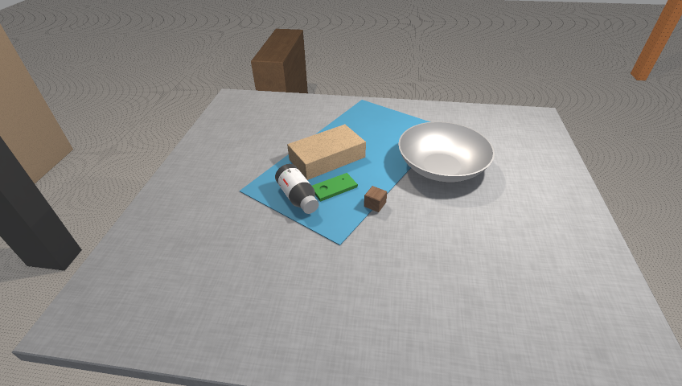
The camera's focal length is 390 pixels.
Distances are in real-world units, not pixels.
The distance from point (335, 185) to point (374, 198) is 9.5 centimetres.
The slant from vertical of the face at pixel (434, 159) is 90 degrees.
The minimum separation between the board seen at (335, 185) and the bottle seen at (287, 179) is 1.1 centimetres.
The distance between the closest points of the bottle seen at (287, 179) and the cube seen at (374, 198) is 8.3 centimetres.
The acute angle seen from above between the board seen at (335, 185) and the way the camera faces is 61 degrees.
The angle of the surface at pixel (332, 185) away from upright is 90 degrees.
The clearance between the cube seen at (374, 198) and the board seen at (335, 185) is 3.9 centimetres.
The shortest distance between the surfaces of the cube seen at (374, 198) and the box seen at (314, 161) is 11.0 centimetres.
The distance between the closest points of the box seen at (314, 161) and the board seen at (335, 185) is 2.7 centimetres.
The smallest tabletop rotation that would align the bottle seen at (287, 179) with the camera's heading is 29 degrees.
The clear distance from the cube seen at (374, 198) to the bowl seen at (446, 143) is 7.6 centimetres.
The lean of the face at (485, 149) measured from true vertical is 29 degrees.
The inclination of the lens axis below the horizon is 42 degrees.
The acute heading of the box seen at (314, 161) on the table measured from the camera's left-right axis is 32 degrees.
